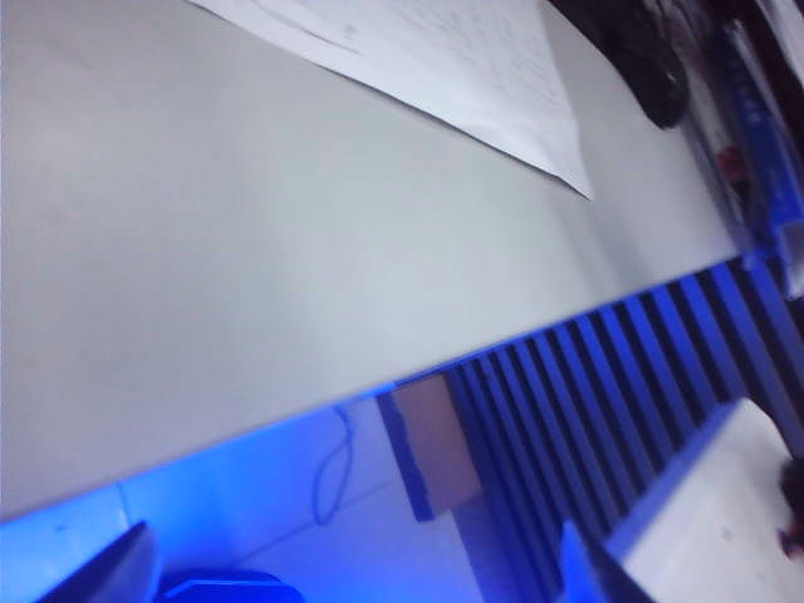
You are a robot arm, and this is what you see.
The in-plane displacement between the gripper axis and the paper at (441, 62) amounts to 22mm right and 45mm up.
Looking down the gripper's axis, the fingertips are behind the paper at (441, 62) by 258mm.
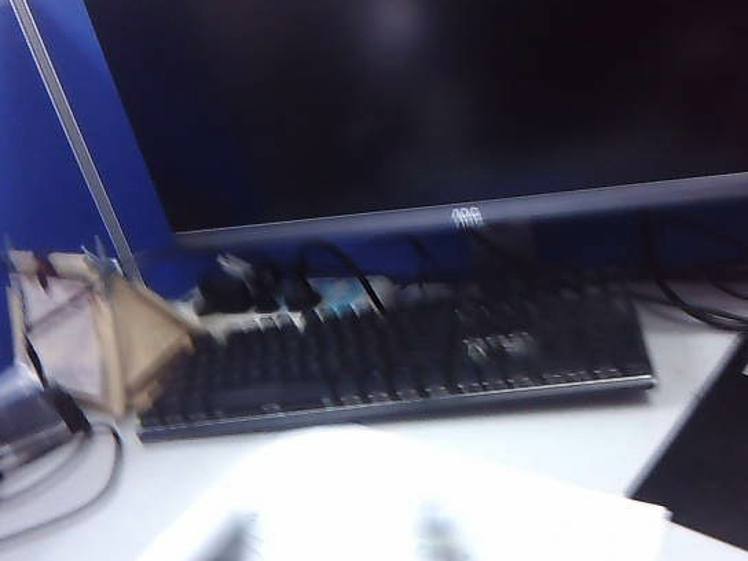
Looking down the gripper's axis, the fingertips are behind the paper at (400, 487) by 229mm.
